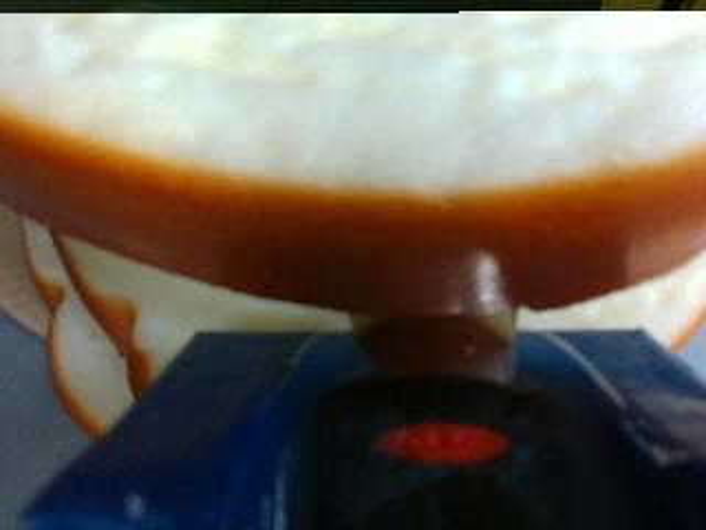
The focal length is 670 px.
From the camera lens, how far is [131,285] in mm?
92

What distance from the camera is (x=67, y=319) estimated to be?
0.348 feet

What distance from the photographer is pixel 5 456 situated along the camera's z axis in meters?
0.133

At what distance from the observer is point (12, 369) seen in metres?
0.137

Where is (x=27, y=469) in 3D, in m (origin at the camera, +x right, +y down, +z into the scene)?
(-0.066, 0.040, 0.133)

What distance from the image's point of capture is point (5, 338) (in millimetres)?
139

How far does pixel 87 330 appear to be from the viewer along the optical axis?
0.105 meters

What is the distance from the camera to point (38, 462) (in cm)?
13.3

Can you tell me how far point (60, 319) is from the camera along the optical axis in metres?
0.106

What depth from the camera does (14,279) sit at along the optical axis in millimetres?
127

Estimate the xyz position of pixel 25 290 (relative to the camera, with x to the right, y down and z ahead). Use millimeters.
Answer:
(-63, 5, 126)
